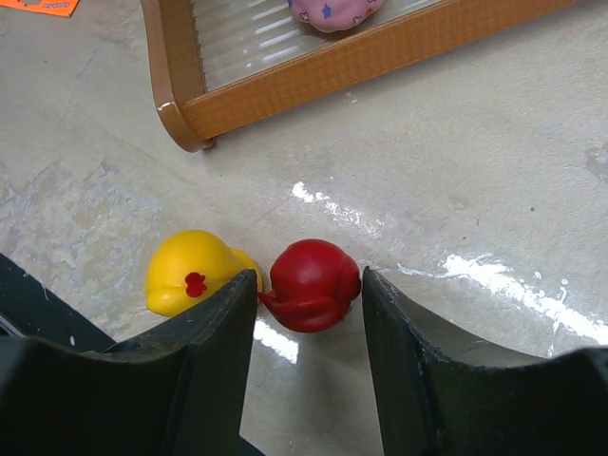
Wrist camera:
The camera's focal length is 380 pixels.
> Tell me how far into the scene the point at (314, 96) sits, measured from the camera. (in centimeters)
18.4 cm.
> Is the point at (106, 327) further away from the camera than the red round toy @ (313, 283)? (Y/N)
Y.
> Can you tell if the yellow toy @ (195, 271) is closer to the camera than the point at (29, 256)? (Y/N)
Y.
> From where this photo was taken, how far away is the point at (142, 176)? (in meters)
0.223 m.
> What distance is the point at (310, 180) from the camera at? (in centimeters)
19.3 cm.
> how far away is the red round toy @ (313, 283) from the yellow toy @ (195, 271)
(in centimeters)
4.6 cm.
